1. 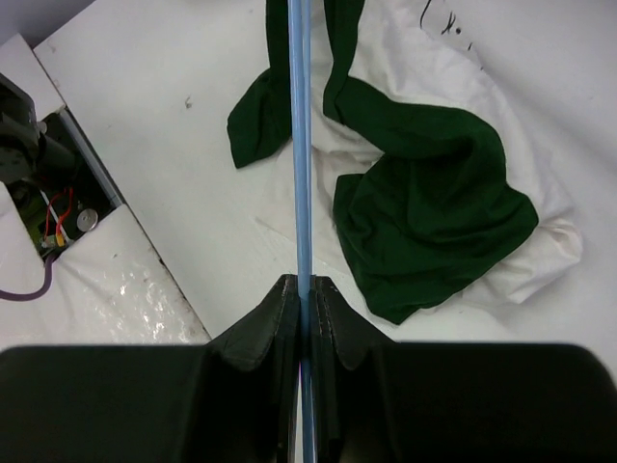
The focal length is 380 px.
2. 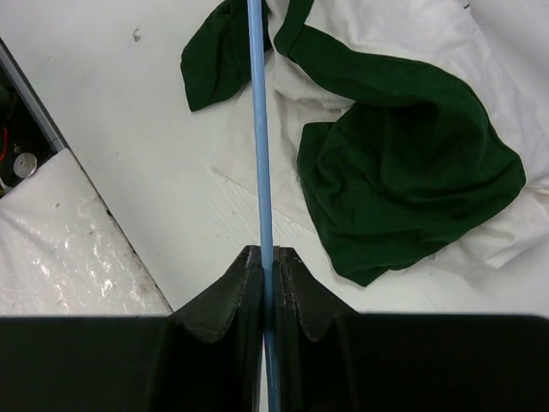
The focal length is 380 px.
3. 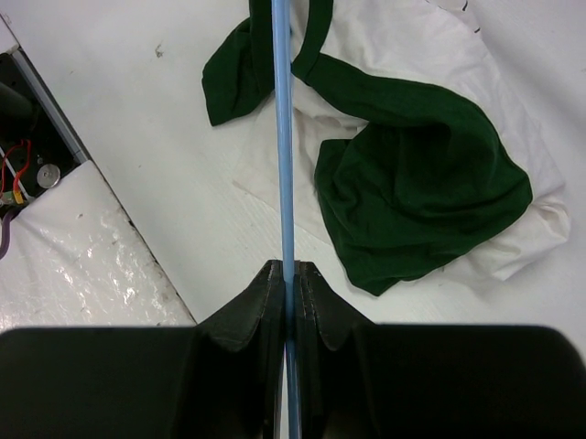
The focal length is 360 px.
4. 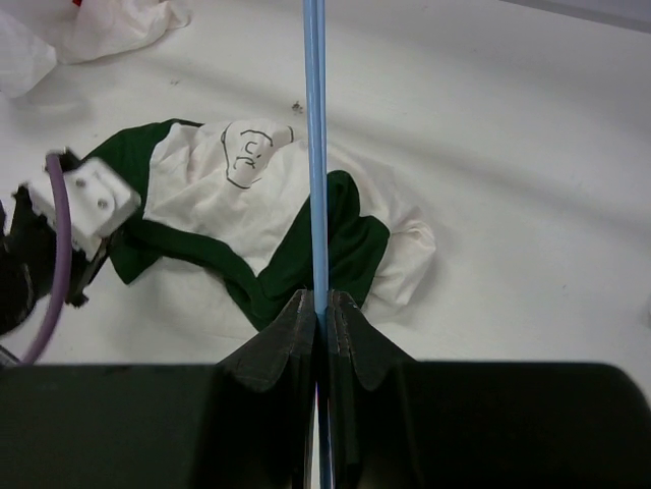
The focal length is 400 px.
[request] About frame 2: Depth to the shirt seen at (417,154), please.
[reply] 30.6 cm
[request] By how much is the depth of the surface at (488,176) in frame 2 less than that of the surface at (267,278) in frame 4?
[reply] 9.7 cm
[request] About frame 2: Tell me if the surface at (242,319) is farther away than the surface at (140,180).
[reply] No
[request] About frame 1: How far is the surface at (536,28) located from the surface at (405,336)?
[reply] 38.5 cm
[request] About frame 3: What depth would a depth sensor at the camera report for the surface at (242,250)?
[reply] 38.1 cm
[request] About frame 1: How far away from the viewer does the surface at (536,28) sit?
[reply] 43.7 cm
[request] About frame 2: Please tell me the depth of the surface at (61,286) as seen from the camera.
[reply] 40.1 cm
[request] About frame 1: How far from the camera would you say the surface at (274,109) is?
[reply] 43.8 cm
